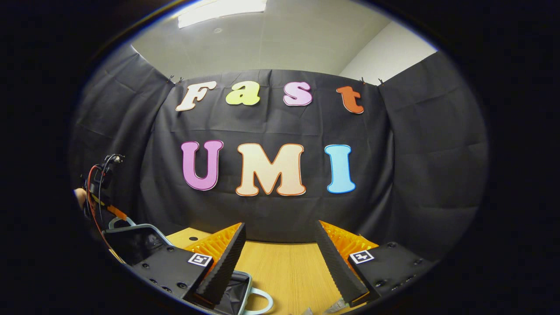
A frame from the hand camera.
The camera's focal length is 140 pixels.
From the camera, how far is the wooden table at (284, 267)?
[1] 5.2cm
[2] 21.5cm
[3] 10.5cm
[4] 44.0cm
[4]
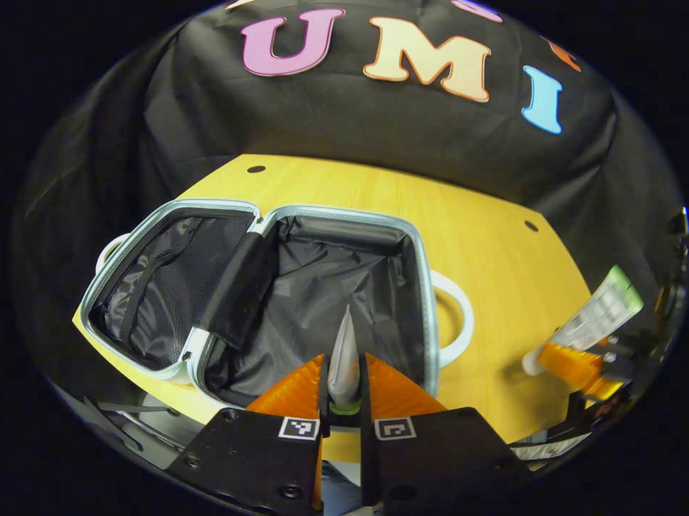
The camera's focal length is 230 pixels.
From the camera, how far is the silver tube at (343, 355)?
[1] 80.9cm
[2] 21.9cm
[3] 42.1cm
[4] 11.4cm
[4]
